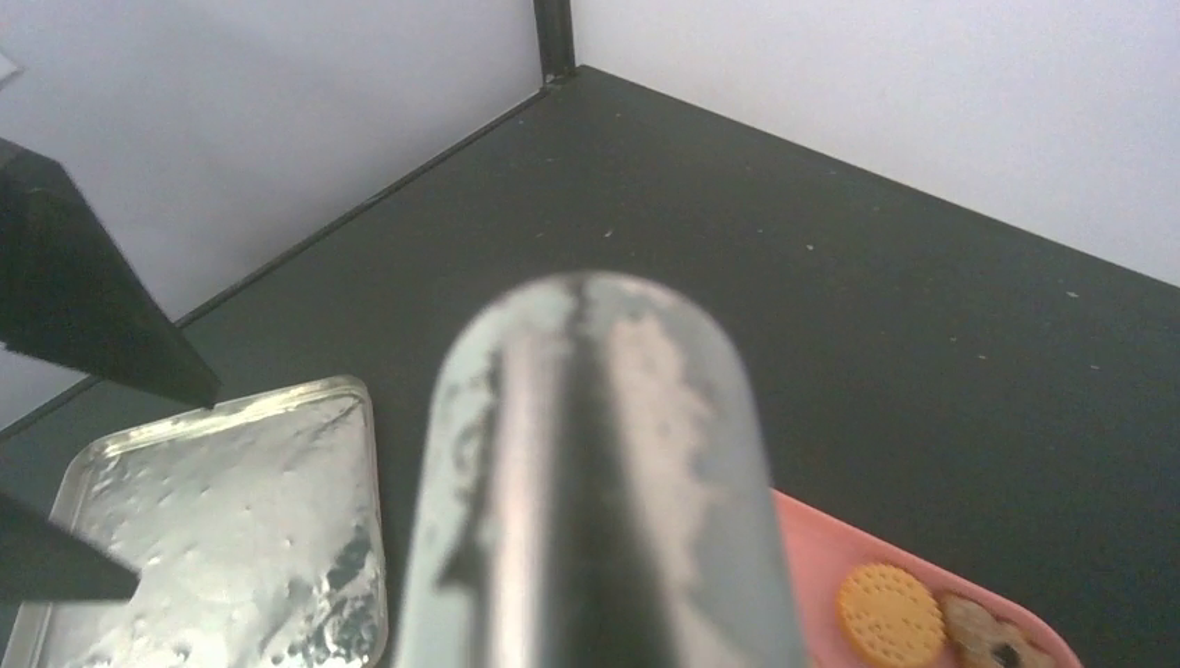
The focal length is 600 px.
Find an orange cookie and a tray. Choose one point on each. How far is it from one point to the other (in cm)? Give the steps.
Orange cookie: pixel (887, 606), depth ≈ 28.0 cm
Tray: pixel (223, 494), depth ≈ 35.5 cm
Difference across the image ≈ 35.8 cm
Depth difference = 35.5 − 28.0 = 7.5 cm
Total distance = √(difference across the image² + depth difference²) = √(35.8² + 7.5²) = 36.6 cm
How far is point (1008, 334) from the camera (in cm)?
38.9
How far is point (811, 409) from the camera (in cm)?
36.4
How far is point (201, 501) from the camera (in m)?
0.353
